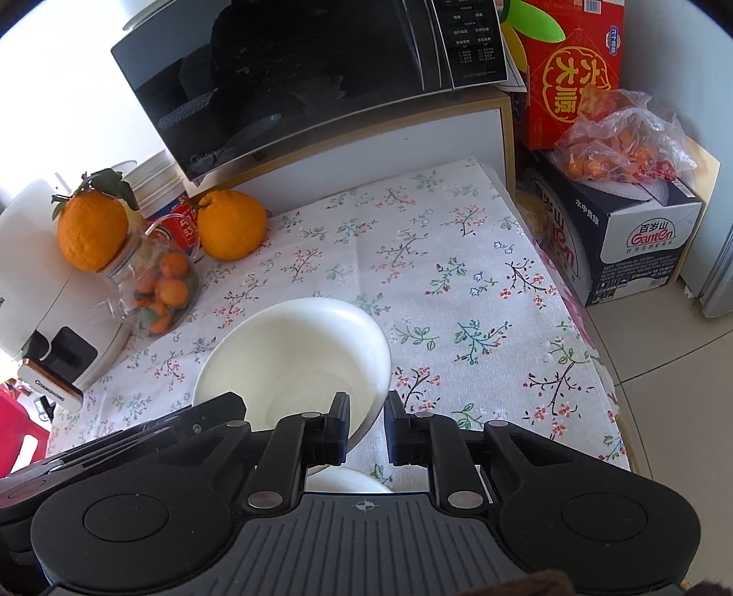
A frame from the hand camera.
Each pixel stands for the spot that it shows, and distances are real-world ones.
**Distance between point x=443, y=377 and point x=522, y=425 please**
A straight line from point x=443, y=377 to point x=522, y=425 would be 7.6 centimetres long.

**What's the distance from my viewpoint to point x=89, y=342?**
The range from the camera to point x=89, y=342 is 37.7 centimetres.

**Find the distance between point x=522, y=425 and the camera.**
The distance from the camera to point x=522, y=425 is 23.0 centimetres.

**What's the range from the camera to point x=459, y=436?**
The distance between the lens and point x=459, y=436 is 8.4 centimetres.

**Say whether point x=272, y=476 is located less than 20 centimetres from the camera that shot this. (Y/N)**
Y

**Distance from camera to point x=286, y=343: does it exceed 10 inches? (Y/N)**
N

